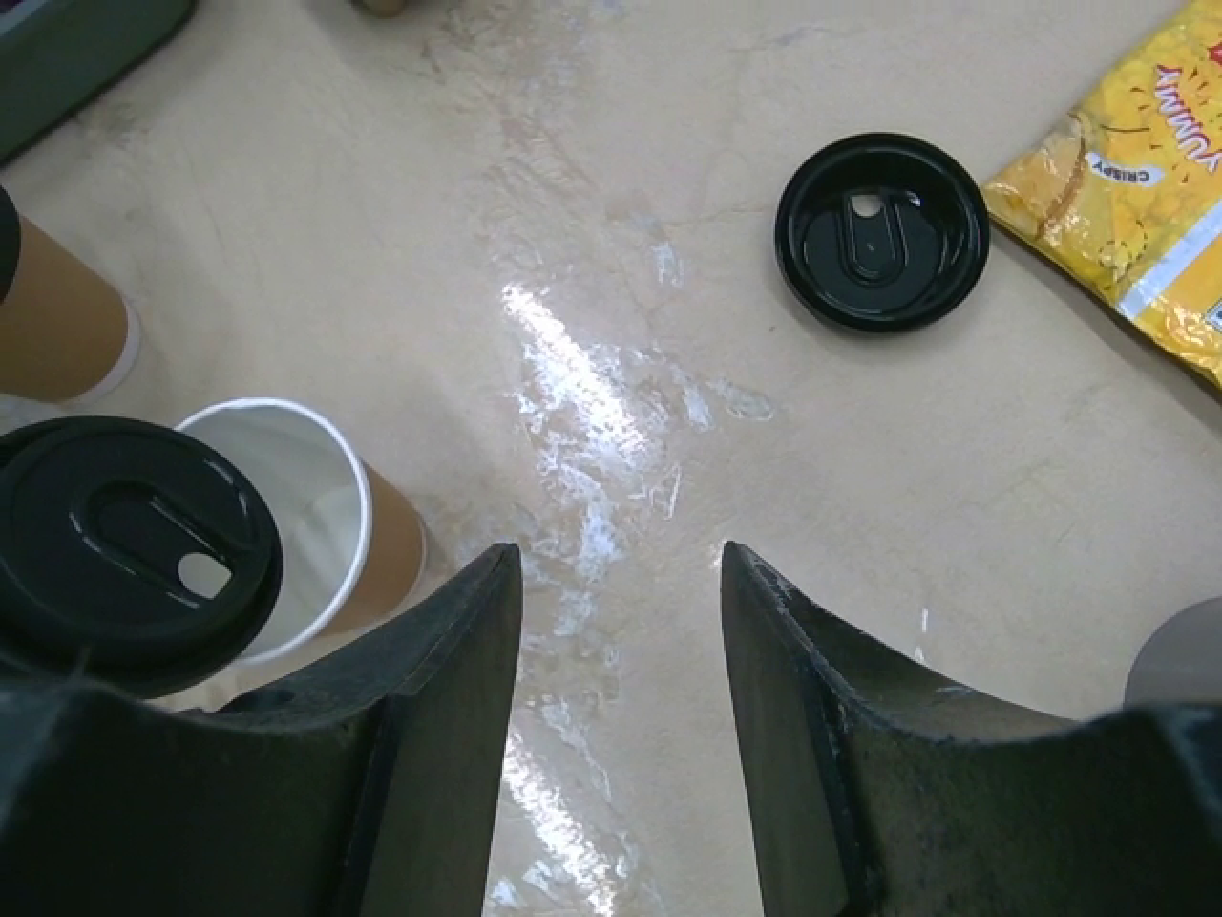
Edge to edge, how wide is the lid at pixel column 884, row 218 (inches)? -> 3.5 inches
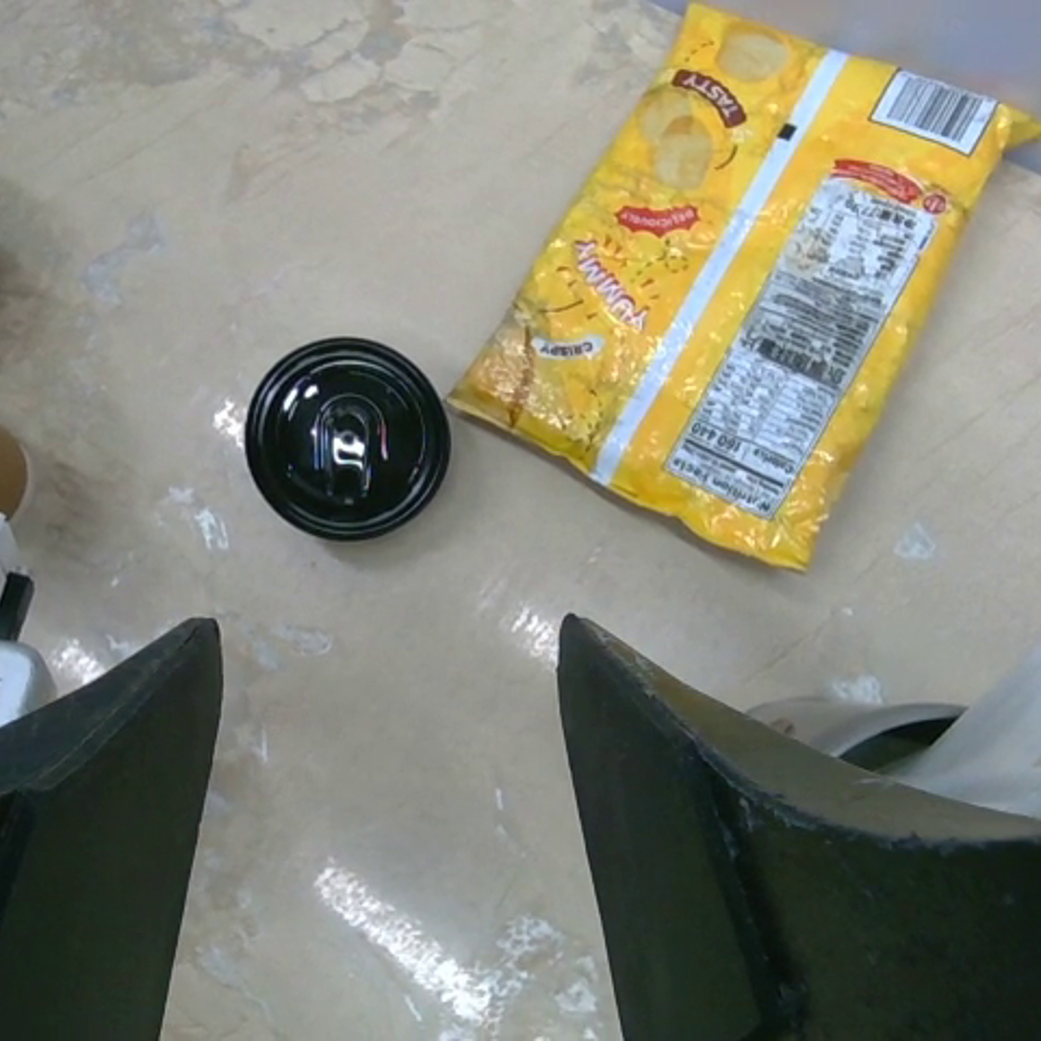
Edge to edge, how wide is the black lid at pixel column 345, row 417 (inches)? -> 3.6 inches
